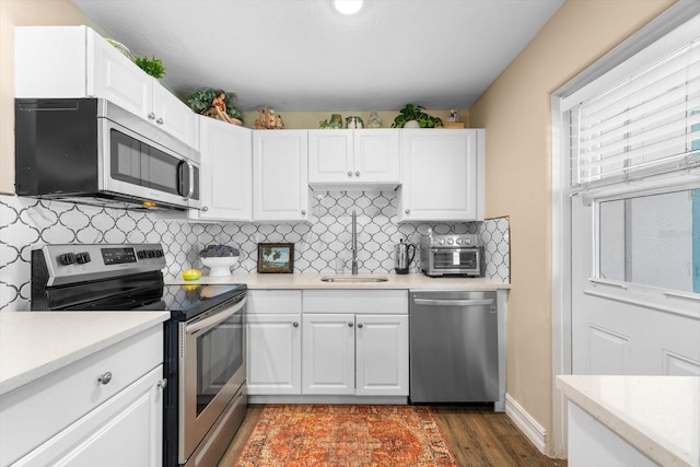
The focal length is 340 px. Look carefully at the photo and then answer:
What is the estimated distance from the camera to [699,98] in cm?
116

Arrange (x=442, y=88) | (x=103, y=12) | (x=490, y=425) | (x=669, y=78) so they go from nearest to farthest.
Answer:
(x=669, y=78)
(x=103, y=12)
(x=490, y=425)
(x=442, y=88)

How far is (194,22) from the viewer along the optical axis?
1871mm

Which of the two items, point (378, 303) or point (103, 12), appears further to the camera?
point (378, 303)

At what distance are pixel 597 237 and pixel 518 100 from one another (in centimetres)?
102

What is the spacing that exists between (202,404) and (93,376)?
76 centimetres

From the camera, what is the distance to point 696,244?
122 cm

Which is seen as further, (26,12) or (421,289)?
(421,289)

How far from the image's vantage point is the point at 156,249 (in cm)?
211

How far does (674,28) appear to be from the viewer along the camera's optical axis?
1.24 meters

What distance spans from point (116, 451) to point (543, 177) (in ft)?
7.39

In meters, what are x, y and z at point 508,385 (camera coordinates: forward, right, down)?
(2.37, 1.09, 1.05)

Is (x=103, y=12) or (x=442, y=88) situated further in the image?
(x=442, y=88)

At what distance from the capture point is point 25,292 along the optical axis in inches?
57.4

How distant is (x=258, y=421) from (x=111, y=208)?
1.60m

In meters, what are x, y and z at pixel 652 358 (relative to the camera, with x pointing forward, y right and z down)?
(1.35, 1.19, 0.49)

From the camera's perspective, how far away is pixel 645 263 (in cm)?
142

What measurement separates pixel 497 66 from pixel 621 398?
7.53 feet

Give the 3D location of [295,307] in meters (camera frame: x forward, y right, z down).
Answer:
(2.44, -0.38, 0.53)

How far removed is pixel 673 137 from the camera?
1245 mm

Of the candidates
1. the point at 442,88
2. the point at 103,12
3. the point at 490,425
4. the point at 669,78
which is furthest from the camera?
the point at 442,88

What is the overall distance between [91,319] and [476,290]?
2139 mm

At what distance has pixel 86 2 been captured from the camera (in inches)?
67.9
